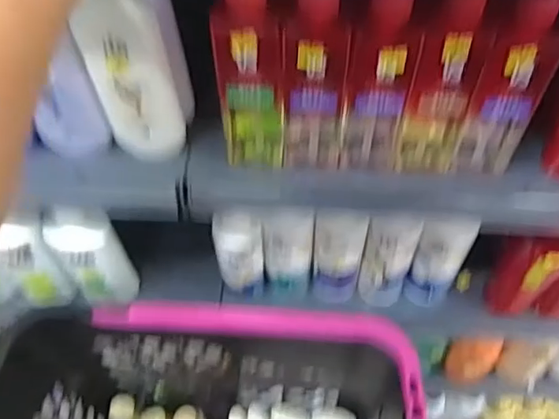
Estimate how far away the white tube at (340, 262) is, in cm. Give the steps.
Edge pixels: (344, 211), (335, 302)
Actual size ~ 13.8 cm
Size in the image = sqrt((344 - 335)**2 + (302 - 211)**2) = 91 px
Focal length ~ 550 px
Distance from the camera = focal length * actual size / size in the image = 550 * 13.8 / 91 = 83.4 cm
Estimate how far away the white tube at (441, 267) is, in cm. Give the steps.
Edge pixels: (454, 218), (427, 304)
Actual size ~ 13.6 cm
Size in the image = sqrt((454 - 427)**2 + (304 - 218)**2) = 90 px
Distance from the camera = focal length * actual size / size in the image = 550 * 13.6 / 90 = 83.1 cm
